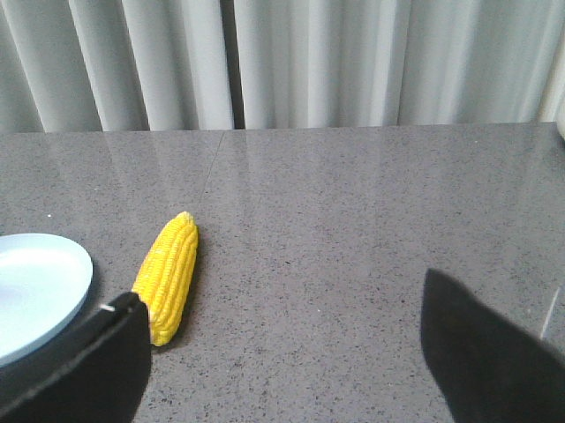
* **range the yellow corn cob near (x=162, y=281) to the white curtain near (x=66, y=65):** 544 millimeters.
